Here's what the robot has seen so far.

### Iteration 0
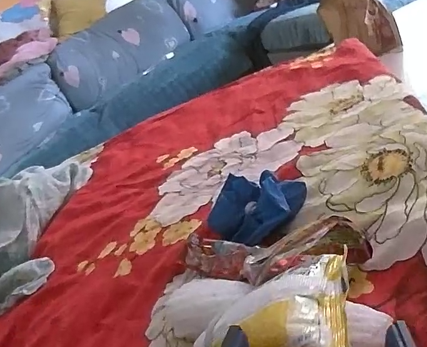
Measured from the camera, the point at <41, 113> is 2.36m away.
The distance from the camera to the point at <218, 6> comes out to 2.76m.

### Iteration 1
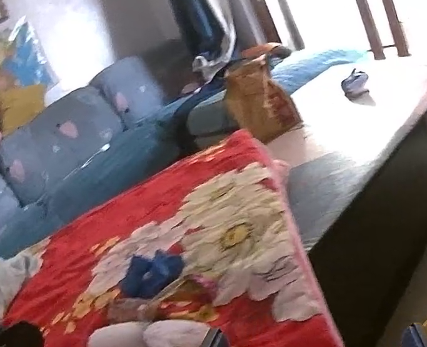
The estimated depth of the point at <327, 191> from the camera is 0.74m.
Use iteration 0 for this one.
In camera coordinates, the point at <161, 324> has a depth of 0.26m.

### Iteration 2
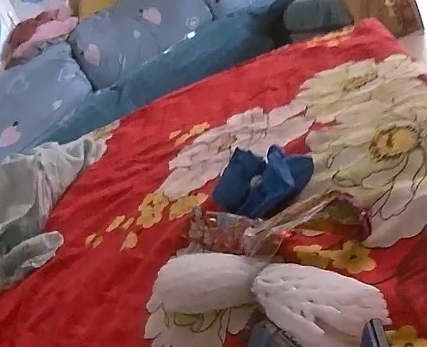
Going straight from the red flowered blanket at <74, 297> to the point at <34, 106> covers 2.34m.
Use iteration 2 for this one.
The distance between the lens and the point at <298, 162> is 0.28m.
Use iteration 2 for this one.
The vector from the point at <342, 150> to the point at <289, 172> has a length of 0.05m.
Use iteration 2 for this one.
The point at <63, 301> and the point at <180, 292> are 0.16m apart.
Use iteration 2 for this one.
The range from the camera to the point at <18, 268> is 0.44m.
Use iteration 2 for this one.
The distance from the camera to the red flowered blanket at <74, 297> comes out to 0.32m.
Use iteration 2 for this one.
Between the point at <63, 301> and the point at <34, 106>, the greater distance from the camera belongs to the point at <34, 106>.
